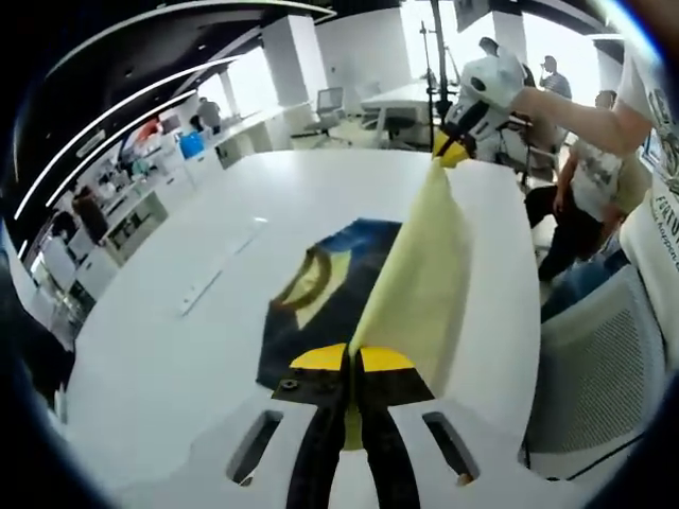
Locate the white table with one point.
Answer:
(159, 350)

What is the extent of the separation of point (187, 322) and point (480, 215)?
0.616 m

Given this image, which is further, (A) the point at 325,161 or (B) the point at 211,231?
(A) the point at 325,161

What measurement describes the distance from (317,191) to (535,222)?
1296 mm

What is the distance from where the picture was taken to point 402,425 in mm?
52

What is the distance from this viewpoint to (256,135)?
259.0 cm

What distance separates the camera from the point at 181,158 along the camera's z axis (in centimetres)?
167.2

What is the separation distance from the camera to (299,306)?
0.325 metres

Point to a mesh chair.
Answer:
(584,382)

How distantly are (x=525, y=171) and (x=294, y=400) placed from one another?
1877mm

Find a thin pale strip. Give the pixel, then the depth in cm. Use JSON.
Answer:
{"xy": [202, 290], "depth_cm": 38.6}

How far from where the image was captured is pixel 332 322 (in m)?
0.299

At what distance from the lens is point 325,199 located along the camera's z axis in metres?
0.533

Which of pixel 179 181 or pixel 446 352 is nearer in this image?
pixel 446 352

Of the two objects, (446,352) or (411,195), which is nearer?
(446,352)

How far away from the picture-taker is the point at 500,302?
0.269m

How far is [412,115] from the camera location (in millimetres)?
2257

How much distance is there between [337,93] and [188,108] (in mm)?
4729

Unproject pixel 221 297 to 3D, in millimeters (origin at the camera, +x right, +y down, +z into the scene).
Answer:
(-240, 84, 367)

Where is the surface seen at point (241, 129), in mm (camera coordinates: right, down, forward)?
(-1342, -1515, 2266)
